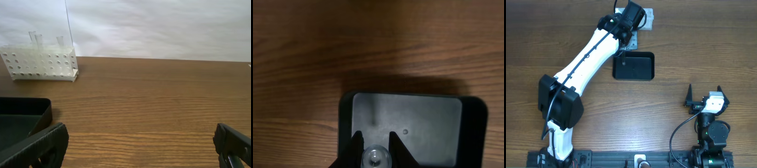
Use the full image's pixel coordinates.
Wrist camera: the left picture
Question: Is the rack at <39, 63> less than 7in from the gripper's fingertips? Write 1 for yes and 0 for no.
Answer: 0

